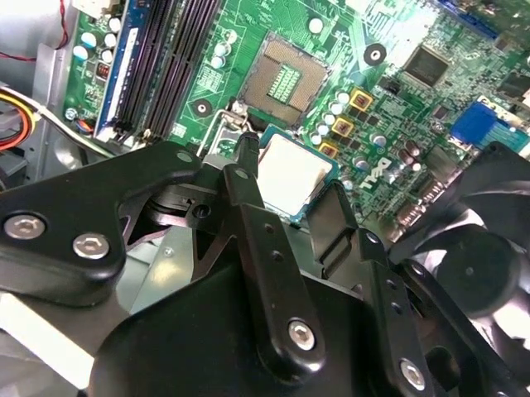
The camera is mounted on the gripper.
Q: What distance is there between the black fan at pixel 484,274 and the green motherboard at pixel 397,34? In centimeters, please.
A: 12.9
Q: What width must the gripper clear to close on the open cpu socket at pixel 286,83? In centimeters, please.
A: 4.1
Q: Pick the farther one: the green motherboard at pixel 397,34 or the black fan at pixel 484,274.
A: green motherboard
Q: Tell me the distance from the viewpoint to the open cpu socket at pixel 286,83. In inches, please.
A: 7.5
